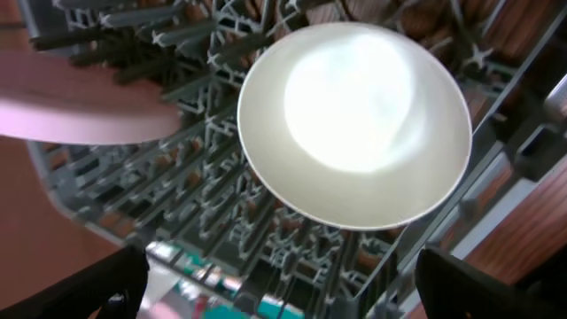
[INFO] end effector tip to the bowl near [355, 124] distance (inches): 5
